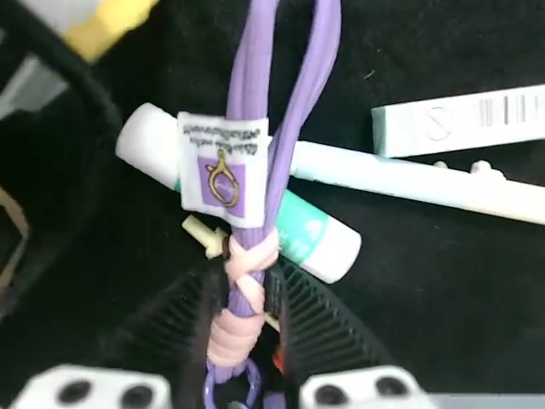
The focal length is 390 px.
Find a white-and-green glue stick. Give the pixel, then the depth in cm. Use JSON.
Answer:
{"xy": [315, 234], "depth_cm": 14.0}

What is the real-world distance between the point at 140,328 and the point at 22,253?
0.089 metres

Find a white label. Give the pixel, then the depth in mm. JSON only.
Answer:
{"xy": [222, 163], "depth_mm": 108}

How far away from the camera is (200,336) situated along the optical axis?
9.6 centimetres

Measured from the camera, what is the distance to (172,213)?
0.485 feet

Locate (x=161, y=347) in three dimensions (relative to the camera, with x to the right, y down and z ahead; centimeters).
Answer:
(-2.4, 3.3, 8.6)

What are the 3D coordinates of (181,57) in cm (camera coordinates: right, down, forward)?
(-3.0, -5.0, 13.4)

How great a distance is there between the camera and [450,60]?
134 mm

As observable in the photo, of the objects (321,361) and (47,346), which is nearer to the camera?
(321,361)

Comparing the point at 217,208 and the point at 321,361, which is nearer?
the point at 321,361

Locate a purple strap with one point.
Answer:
[294, 102]

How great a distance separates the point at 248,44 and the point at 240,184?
3.7cm

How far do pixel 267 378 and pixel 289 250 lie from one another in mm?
56

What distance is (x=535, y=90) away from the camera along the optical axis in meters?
0.125

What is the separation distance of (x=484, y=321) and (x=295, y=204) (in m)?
0.092

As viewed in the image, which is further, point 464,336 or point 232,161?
point 464,336

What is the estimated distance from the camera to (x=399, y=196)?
0.140 metres

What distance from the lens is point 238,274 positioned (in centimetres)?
12.2

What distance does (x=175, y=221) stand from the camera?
0.149m

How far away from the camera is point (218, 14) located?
130 millimetres
